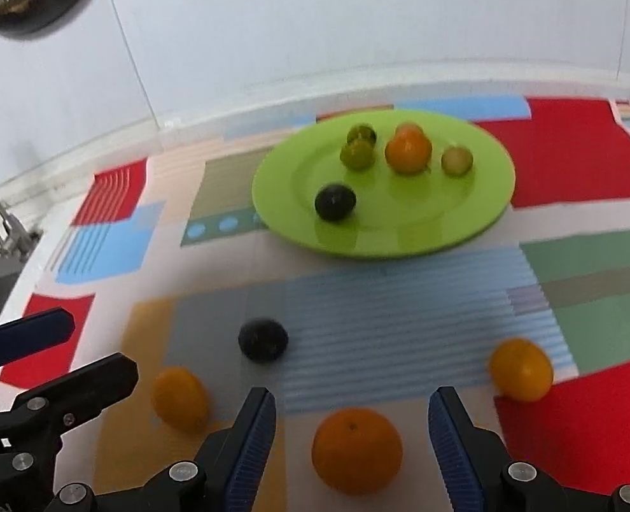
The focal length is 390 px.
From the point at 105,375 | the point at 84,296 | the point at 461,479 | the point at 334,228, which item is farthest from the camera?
the point at 84,296

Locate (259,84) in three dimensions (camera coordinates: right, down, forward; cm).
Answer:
(-6.5, -19.1, 40.5)

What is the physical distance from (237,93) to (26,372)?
0.351 metres

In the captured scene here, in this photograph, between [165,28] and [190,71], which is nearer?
[165,28]

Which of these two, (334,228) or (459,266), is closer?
(459,266)

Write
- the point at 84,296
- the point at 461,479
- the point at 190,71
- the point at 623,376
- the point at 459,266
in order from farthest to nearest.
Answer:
the point at 190,71, the point at 84,296, the point at 459,266, the point at 623,376, the point at 461,479

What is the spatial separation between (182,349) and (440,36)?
1.280 feet

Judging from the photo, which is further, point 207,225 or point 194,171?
point 194,171

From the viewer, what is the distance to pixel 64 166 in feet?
1.464

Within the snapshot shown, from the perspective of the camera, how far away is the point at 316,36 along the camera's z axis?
0.367 metres

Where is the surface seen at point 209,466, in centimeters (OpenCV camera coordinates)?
(-2.5, 4.7, 7.8)

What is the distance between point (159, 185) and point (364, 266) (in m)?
0.270

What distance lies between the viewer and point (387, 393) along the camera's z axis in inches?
7.75

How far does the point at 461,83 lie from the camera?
38.4 centimetres

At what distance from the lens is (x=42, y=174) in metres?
0.451

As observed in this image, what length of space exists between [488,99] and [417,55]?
3.70 inches

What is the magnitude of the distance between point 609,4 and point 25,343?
613 mm

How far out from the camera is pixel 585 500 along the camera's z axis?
2.30 inches

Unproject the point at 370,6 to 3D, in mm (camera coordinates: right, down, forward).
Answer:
(50, -259, 342)

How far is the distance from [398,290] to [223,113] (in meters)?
0.299

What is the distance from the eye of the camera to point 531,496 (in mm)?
59

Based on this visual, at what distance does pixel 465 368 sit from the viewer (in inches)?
7.76

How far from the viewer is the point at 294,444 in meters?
0.187
